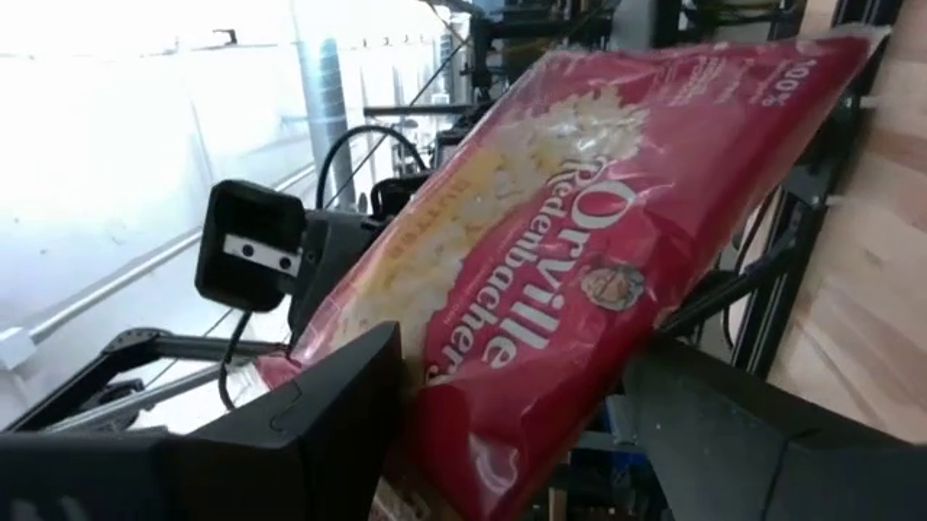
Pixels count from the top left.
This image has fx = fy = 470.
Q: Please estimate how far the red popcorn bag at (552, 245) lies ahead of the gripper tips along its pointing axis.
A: 0.7 centimetres
